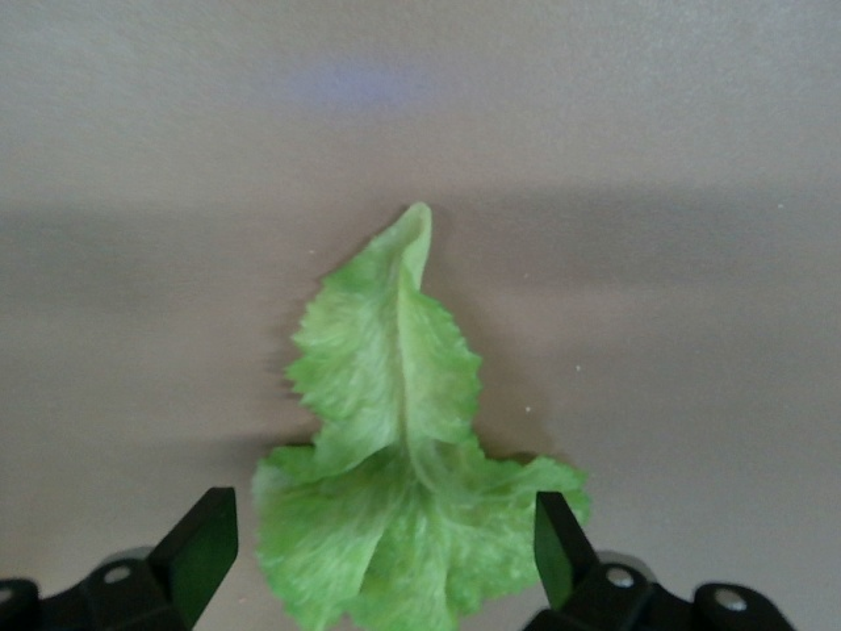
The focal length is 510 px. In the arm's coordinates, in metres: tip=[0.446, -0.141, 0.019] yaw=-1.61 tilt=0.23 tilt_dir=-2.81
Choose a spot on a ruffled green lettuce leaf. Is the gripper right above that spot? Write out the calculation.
Ruffled green lettuce leaf: pixel (393, 460)
Where the gripper would land: (388, 472)
Offset right in the picture: about 0.002 m
Offset up in the picture: about 0.004 m
Picture right, in the arm's axes = (cos(yaw), sin(yaw)) = (cos(-1.61), sin(-1.61)) = (-0.039, -0.999)
Picture up, in the arm's axes = (-sin(yaw), cos(yaw)) = (0.999, -0.039)
Move = offset right * picture right + offset up * picture up = 0.002 * (-0.039, -0.999) + 0.004 * (0.999, -0.039) = (0.004, -0.002) m
Goal = tip + move = (0.446, -0.141) + (0.004, -0.002) = (0.450, -0.143) m
Distance to move = sqrt(0.004^2 + (-0.002)^2) = 0.004 m
Lined up (within 0.02 m)? 0.004 < 0.02, so yes
